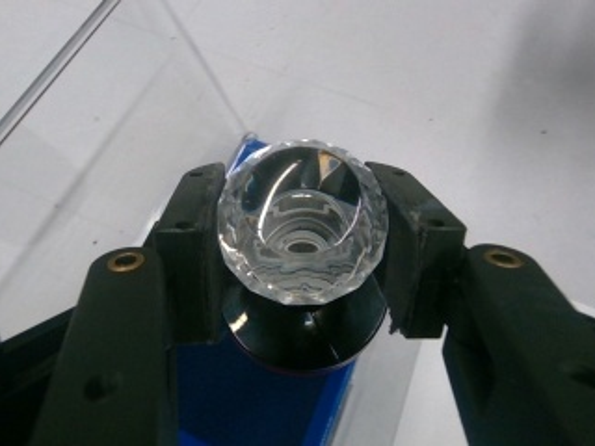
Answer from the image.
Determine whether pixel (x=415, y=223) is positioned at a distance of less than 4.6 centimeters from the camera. no
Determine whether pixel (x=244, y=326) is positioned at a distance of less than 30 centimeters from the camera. yes
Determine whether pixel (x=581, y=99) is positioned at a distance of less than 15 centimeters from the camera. no
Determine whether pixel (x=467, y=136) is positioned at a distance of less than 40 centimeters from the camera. yes
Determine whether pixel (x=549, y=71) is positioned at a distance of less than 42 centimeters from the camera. yes
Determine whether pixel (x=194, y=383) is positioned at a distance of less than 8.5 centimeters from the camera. no
